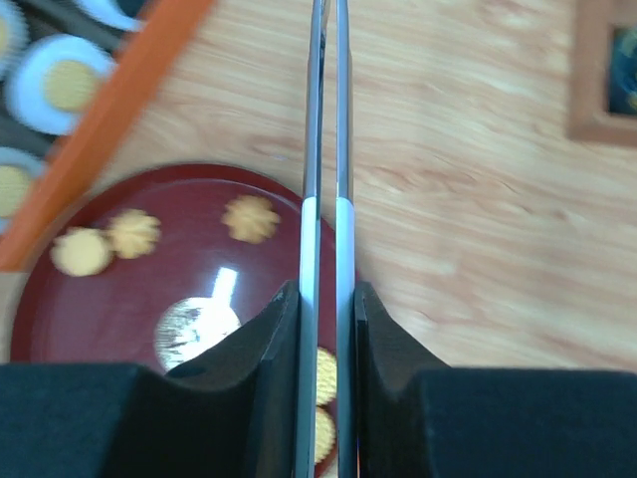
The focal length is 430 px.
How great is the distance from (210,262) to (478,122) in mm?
272

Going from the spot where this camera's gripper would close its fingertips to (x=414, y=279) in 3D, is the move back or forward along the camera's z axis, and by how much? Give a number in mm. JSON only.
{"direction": "forward", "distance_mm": 221}

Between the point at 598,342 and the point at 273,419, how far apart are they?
38.5cm

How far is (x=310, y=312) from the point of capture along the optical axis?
126 millimetres

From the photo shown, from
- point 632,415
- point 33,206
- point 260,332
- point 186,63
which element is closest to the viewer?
point 632,415

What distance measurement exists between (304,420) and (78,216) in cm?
33.9

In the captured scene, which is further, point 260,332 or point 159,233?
point 159,233

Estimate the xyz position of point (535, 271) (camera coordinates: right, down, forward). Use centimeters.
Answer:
(19.2, 2.9, 36.5)

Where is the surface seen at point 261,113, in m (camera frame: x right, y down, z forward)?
(-0.052, -0.116, 0.396)

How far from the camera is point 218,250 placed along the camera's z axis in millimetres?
380

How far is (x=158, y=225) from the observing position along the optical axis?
385 mm

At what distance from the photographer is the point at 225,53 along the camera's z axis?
1.329ft

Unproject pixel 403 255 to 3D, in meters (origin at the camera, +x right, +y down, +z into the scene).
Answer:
(0.075, 0.014, 0.374)

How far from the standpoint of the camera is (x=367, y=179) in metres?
0.383

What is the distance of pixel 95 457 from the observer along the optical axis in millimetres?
31

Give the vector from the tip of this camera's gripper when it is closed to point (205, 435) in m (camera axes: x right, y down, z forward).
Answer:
(-0.017, 0.003, -0.102)

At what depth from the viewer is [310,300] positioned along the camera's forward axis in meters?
0.127

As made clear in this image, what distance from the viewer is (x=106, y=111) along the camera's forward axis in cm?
36.1

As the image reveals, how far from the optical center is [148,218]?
0.382m

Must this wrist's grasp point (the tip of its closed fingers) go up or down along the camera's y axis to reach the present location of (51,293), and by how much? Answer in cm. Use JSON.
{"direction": "down", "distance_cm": 2.8}

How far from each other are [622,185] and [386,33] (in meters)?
0.259

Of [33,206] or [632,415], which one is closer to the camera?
[632,415]

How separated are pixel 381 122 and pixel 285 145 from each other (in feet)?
0.297

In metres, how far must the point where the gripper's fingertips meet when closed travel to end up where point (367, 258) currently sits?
0.229

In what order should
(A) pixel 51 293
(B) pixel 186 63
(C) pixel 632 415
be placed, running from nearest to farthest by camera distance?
(C) pixel 632 415, (A) pixel 51 293, (B) pixel 186 63

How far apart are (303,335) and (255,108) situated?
321 mm

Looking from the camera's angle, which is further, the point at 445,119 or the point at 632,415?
the point at 445,119
